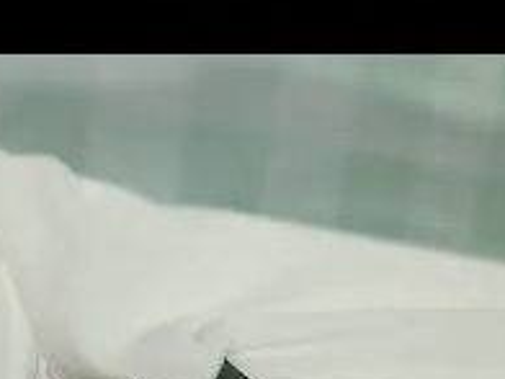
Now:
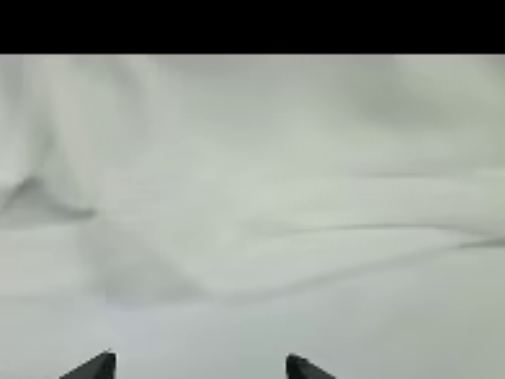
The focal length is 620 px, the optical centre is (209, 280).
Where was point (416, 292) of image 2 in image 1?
out of view
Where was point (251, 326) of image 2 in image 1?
out of view
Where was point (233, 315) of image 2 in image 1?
out of view
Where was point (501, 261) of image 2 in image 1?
out of view
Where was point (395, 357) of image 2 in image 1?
out of view
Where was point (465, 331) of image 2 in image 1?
out of view
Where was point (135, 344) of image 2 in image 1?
out of view
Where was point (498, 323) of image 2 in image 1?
out of view
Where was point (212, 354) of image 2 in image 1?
out of view
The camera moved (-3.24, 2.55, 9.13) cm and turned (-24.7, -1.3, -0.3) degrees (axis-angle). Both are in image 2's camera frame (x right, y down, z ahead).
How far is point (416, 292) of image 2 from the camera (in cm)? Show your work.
In image 1: out of view, so can't triangulate
Depth by eye ≈ 29.5 cm
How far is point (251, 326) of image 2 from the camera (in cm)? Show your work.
In image 1: out of view, so can't triangulate
Depth by eye ≈ 27.9 cm
